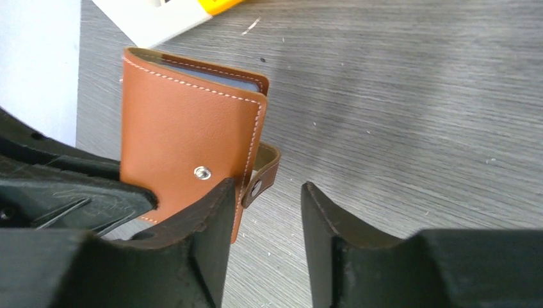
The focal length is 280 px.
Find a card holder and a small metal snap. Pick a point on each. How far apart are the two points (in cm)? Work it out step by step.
Card holder: at (194, 102), depth ≈ 13.4 cm
Small metal snap: at (202, 172), depth ≈ 15.2 cm
Gap across the image ≈ 3.5 cm
Depth gap = 15.2 - 13.4 = 1.8 cm
Straight-line distance = sqrt(gap across the image^2 + depth gap^2) = sqrt(3.5^2 + 1.8^2) = 3.9 cm
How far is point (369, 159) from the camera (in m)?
0.201
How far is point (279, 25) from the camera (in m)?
0.239
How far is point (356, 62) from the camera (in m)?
0.201
